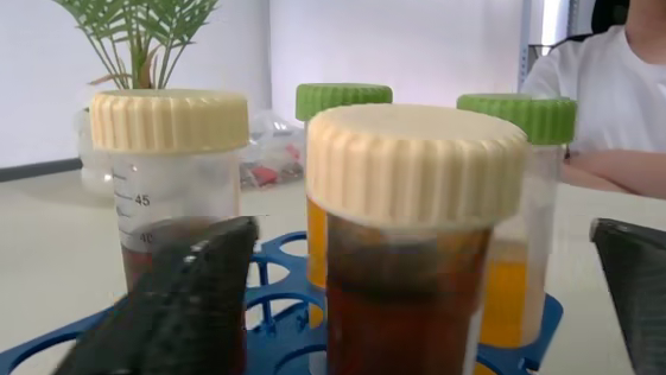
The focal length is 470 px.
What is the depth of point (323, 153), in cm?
6.7
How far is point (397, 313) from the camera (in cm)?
7.1
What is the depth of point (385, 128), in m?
0.067
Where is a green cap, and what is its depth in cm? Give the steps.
Position in the image: (315, 99)
Endpoints: (296, 102), (391, 102)
Apparent size = 391 - 296 = 95 px
True size ≈ 3.2 cm
Depth = focal length · true size / apparent size = 470 · 3.2 / 95 = 15.8 cm
